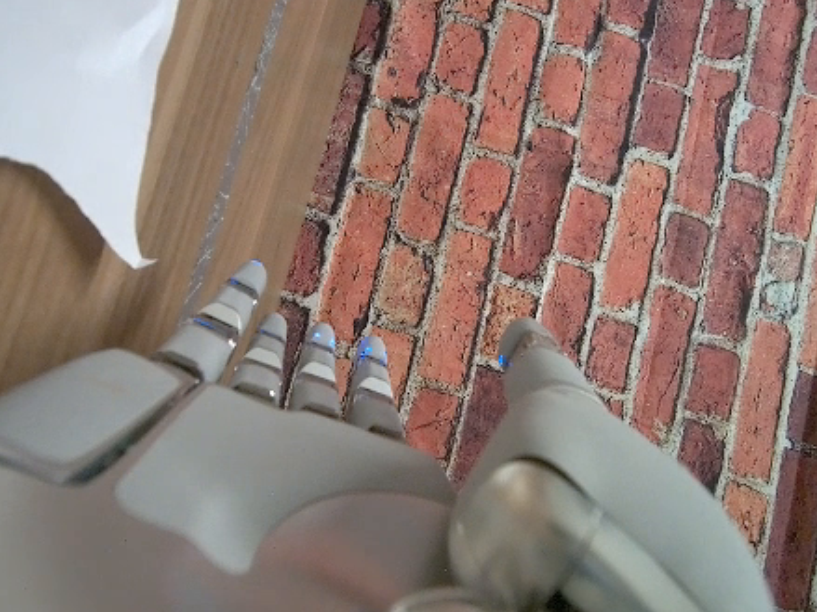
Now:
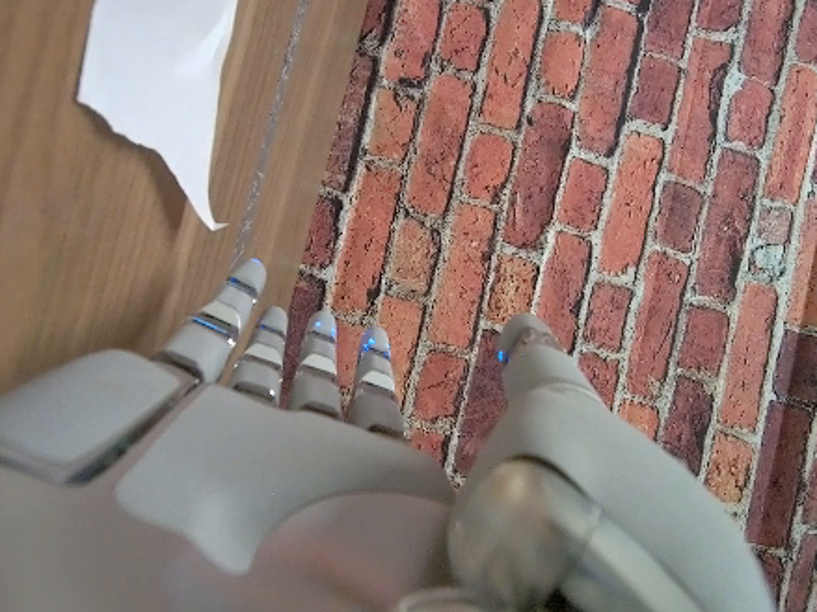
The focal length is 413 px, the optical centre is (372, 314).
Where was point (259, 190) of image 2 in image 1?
[223, 214]
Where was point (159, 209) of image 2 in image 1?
[60, 240]
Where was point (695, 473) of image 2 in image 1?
hidden
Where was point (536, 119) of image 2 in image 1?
[536, 144]
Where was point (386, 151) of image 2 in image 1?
[376, 173]
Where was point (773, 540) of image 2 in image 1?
[791, 602]
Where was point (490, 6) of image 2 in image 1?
[488, 27]
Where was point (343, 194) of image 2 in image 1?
[330, 217]
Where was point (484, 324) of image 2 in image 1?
[479, 359]
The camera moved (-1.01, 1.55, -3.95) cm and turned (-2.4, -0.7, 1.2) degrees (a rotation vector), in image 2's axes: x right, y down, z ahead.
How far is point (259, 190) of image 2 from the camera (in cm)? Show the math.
Match in image 1: (223, 214)
Lens distortion: small, but non-square pixels can throw off triangulation
Estimated depth ~ 29.4 cm
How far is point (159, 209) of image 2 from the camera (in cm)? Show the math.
Match in image 1: (60, 240)
Lens distortion: small
With the camera's turn undone = (60, 240) rotated by (2.4, 0.7, -1.2) degrees = (64, 229)
Parallax in x = 64 - 159 = -95 px
Pixels from centre = 64 - 372 = -308 px
Depth = (focal length * move right - pixels from centre * move ahead) / parallax = (413 * (-1.01) - (-308) * (-3.95)) / (-95) = (-417.13 - 1216.6) / (-95) = -1633.73 / (-95) = 17.2 cm
